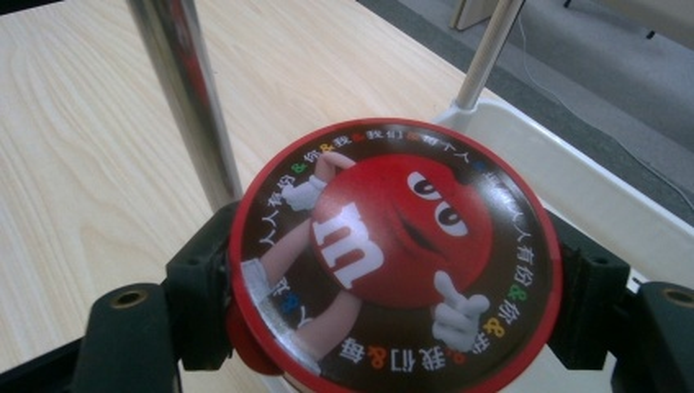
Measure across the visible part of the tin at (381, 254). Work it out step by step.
Real size: about 6.8 cm
Opposite edges: (229, 254), (558, 254)
Size in pixels = 558 - 229 = 329 px
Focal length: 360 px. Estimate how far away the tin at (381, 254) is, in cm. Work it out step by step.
Depth = focal length * real size / size in pixels = 360 * 6.8 / 329 = 7.4 cm
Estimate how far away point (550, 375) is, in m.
0.179
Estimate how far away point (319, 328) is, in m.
0.064
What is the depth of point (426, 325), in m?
0.065
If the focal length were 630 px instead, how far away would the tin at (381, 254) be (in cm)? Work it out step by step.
Depth = focal length * real size / size in pixels = 630 * 6.8 / 329 = 13.0 cm
